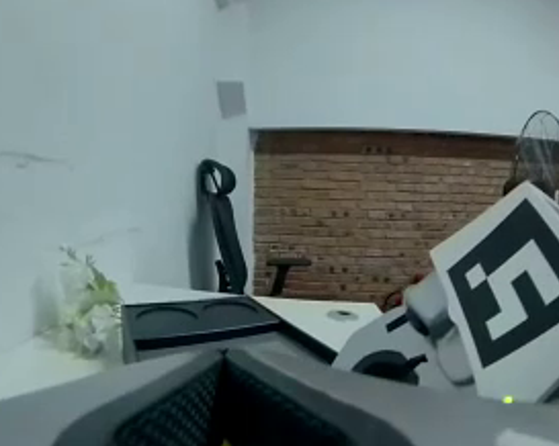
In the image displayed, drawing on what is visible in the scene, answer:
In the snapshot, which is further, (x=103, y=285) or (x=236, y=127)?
(x=236, y=127)

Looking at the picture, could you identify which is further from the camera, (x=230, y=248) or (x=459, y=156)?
(x=459, y=156)

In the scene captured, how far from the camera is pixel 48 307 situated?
0.44 metres

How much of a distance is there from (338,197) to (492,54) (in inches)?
57.75

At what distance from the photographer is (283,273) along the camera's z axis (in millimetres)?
1772

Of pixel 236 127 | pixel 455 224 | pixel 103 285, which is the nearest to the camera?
pixel 103 285

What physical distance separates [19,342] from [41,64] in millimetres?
465

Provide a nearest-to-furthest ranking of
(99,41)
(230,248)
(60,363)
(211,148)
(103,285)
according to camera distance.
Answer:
1. (60,363)
2. (103,285)
3. (99,41)
4. (230,248)
5. (211,148)

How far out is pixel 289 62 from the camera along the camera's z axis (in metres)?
1.80

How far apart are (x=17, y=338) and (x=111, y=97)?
53.9 centimetres

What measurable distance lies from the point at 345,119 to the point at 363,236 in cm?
75.9

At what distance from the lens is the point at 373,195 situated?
2.01m

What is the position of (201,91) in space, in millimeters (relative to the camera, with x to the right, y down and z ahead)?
(-352, -620, 1332)

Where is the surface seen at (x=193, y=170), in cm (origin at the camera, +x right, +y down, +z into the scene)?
(-36.6, -22.5, 127.3)

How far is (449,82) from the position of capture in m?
1.80

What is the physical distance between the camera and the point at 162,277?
0.98 meters

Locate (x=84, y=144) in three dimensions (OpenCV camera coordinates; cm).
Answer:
(-38.6, -15.8, 53.0)

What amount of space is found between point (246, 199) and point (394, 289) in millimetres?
1165

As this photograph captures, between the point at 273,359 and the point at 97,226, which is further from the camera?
the point at 97,226

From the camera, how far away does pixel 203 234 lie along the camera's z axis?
1.49 m

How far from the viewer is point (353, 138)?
1.96 metres

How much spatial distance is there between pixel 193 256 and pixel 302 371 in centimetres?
129.6

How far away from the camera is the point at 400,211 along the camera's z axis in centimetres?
201.0
